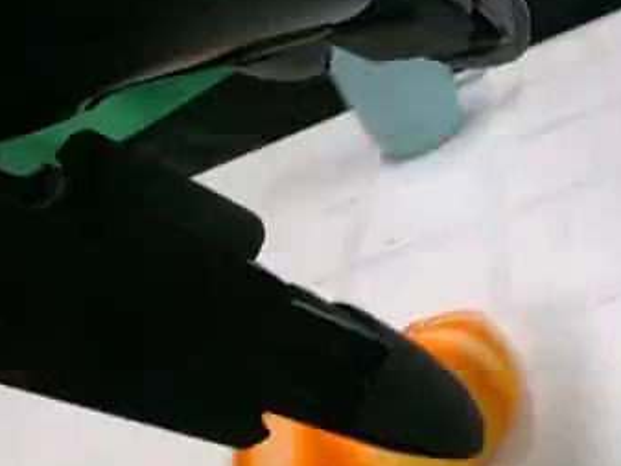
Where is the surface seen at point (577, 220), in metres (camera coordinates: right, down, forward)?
(0.131, -0.006, 0.345)

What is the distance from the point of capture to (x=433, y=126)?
1.633 ft

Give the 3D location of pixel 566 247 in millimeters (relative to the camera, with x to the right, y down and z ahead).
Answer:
(119, 7, 330)

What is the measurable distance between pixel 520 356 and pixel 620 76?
10.25 inches

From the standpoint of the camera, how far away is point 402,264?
1.282ft

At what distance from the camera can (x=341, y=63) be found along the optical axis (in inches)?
18.73

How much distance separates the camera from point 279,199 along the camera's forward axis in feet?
1.857

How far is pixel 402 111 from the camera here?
0.487 meters

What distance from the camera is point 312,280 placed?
0.425 meters

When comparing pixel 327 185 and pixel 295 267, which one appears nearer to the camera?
pixel 295 267

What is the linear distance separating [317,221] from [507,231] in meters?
0.160

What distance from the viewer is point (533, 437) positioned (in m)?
0.246

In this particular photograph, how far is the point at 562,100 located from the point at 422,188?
0.115m

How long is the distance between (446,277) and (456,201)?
7.7 centimetres

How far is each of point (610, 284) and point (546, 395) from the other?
0.063m

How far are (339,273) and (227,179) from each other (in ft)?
0.927

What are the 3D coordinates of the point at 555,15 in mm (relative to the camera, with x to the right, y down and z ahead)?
(256, -229, 729)

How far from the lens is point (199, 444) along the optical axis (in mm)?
345

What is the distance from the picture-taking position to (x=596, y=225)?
0.332 m
